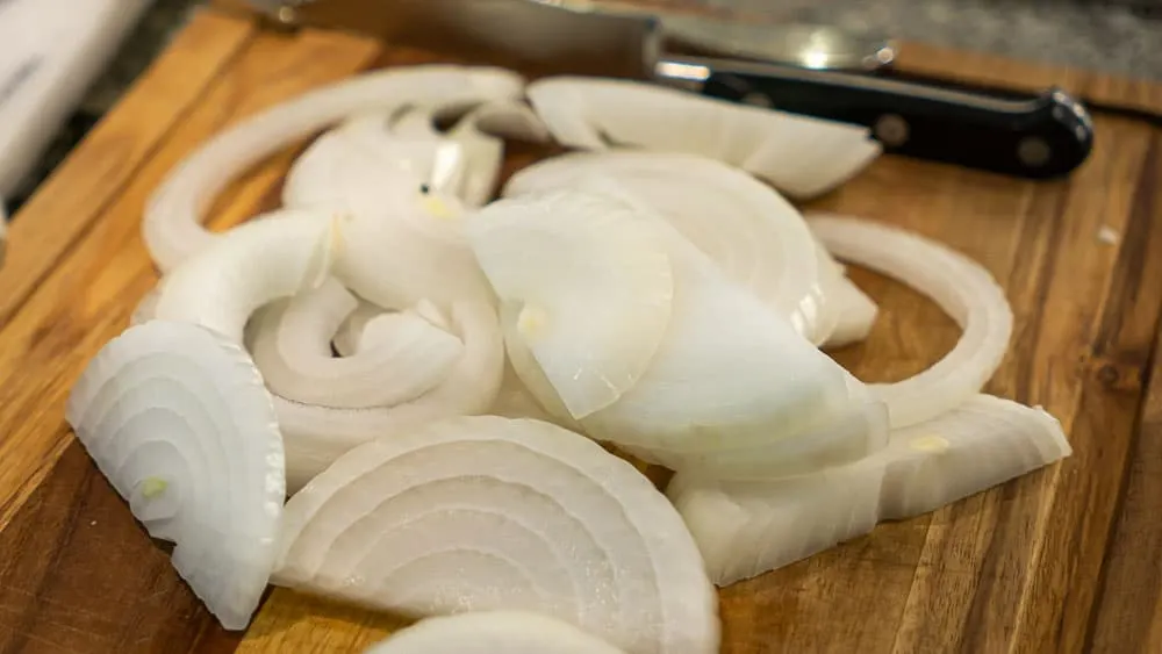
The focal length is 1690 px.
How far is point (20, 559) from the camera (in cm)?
34.2
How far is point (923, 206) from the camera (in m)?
0.42
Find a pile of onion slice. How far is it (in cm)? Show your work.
Position in the image: (535, 366)
Edge pixels: (81, 380), (1002, 352)
Size in the image = sqrt((1002 - 81)^2 + (380 - 352)^2) = 921 px
Actual size: about 19.0 cm
Depth = focal length * actual size / size in the image = 1690 * 19.0 / 921 = 34.9 cm
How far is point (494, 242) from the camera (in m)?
0.36
